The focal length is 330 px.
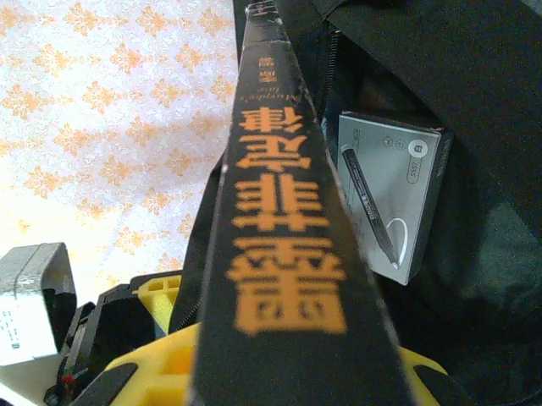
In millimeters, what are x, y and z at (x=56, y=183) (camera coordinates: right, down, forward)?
(-403, -32, 606)

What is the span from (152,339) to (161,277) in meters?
0.042

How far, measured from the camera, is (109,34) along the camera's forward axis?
0.626m

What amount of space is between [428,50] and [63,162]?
2.105 ft

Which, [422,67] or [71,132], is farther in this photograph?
[71,132]

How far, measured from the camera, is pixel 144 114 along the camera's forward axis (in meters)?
0.662

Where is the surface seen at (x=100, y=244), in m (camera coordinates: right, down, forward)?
(-0.341, 0.087, 0.644)

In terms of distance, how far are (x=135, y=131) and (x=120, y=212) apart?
16.4 centimetres

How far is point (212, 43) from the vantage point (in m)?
0.710

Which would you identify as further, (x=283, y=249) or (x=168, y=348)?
(x=168, y=348)

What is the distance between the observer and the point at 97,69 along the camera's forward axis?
622mm

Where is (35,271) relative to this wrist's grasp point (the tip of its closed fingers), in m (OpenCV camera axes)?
(-0.111, -0.002, 0.058)

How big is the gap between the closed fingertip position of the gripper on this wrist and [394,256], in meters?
0.232

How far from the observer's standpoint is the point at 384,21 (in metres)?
0.194

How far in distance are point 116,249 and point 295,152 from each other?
681mm

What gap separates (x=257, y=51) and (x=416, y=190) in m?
0.191

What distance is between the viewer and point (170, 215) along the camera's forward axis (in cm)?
69.6

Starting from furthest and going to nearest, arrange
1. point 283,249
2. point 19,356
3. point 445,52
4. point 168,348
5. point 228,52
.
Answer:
point 228,52, point 445,52, point 19,356, point 168,348, point 283,249

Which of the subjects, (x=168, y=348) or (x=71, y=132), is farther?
(x=71, y=132)

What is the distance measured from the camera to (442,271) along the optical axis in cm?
30.2

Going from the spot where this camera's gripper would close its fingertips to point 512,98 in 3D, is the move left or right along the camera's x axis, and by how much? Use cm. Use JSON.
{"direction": "right", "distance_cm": 11.2}

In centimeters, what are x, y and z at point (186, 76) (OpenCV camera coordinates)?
(-18.4, -26.0, 69.2)

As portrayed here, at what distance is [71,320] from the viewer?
18.6 centimetres

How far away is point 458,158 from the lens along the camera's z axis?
261 mm

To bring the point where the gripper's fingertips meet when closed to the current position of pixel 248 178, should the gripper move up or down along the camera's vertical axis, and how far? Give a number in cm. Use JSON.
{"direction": "up", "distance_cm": 3.9}

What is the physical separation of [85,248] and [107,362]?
1.733 feet

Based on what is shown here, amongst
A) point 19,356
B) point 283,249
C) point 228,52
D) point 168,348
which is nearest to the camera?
point 283,249
